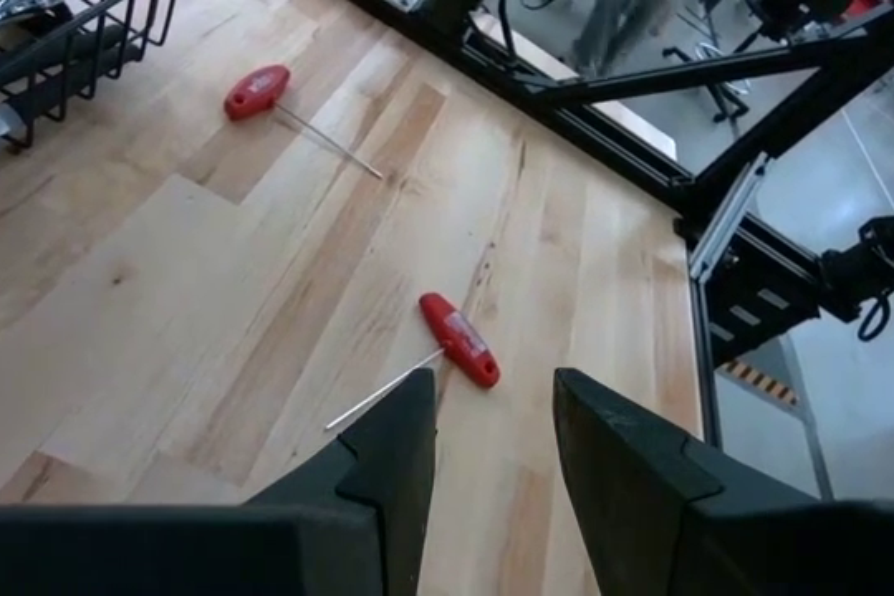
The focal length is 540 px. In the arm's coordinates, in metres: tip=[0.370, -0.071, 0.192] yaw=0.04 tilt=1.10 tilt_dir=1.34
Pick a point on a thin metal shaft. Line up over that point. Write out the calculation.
Thin metal shaft: at (436, 355)
Where the gripper would land: (277, 584)
Gap right in the picture: about 0.076 m
Gap up in the picture: about 0.147 m
Picture right, in the arm's axes = (cos(yaw), sin(yaw)) = (cos(0.04), sin(0.04)) = (0.999, 0.040)
Picture up, in the arm's axes = (-sin(yaw), cos(yaw)) = (-0.040, 0.999)
Move = gap right * picture right + gap up * picture up = 0.076 * (0.999, 0.040) + 0.147 * (-0.040, 0.999) = (0.070, 0.150) m
Goal = tip + move = (0.370, -0.071) + (0.070, 0.150) = (0.440, 0.079) m
Distance to move = sqrt(0.070^2 + 0.150^2) = 0.166 m
Lined up before moving (within 0.02 m)? 0.166 >= 0.02, so no
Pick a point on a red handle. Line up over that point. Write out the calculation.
Red handle: at (469, 353)
Where the gripper would land: (277, 584)
Gap right in the picture: about 0.095 m
Gap up in the picture: about 0.147 m
Picture right, in the arm's axes = (cos(yaw), sin(yaw)) = (cos(0.04), sin(0.04)) = (0.999, 0.040)
Picture up, in the arm's axes = (-sin(yaw), cos(yaw)) = (-0.040, 0.999)
Move = gap right * picture right + gap up * picture up = 0.095 * (0.999, 0.040) + 0.147 * (-0.040, 0.999) = (0.089, 0.151) m
Goal = tip + move = (0.370, -0.071) + (0.089, 0.151) = (0.459, 0.080) m
Distance to move = sqrt(0.089^2 + 0.151^2) = 0.175 m
Lined up before moving (within 0.02 m)? 0.175 >= 0.02, so no
